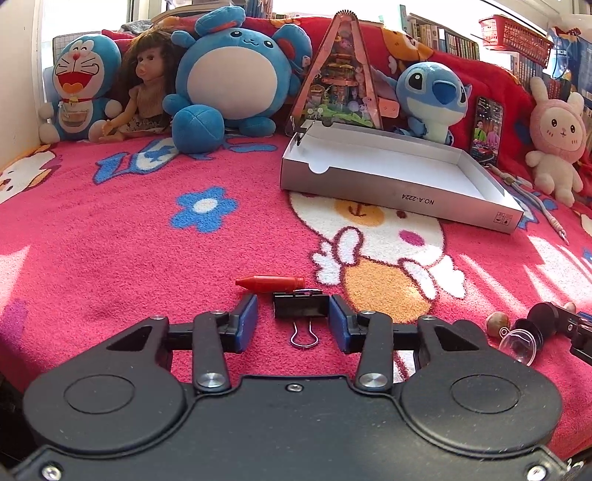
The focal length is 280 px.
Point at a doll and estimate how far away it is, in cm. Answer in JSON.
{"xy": [143, 93], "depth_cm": 41.3}
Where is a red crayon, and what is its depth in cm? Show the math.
Pixel: (270, 283)
Endpoints: (235, 284), (304, 284)
Apparent size = 304 - 235 = 69 px
Actual size ≈ 4.4 cm
Depth = focal length * actual size / apparent size = 280 * 4.4 / 69 = 17.9 cm
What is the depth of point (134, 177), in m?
0.296
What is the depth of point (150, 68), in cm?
37.9
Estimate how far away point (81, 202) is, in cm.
24.7
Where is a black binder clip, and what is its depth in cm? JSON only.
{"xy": [300, 305], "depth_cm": 15.6}
